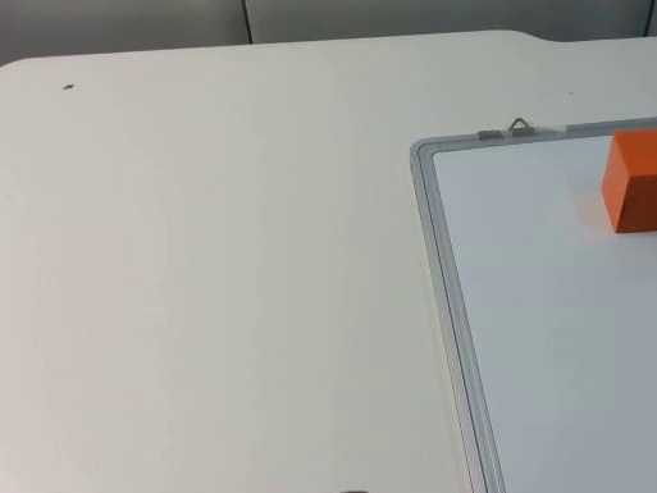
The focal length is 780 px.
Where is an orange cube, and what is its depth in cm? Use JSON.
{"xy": [653, 176], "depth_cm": 50.8}
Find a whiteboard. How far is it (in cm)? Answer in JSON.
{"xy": [647, 361], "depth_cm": 47.4}
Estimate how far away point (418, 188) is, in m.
0.590
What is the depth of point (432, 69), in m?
0.708
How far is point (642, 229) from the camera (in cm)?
54.6
